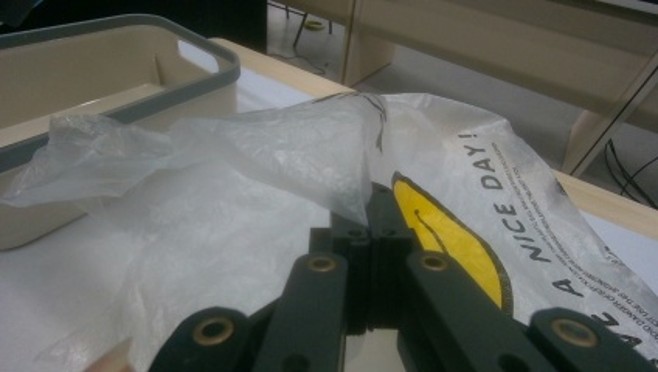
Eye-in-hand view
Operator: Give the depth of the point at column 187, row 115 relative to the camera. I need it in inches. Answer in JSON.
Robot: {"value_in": 12.7}
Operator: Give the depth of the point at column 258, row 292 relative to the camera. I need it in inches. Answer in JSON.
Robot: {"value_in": 9.8}
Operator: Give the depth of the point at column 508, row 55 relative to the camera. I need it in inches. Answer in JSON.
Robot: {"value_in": 54.9}
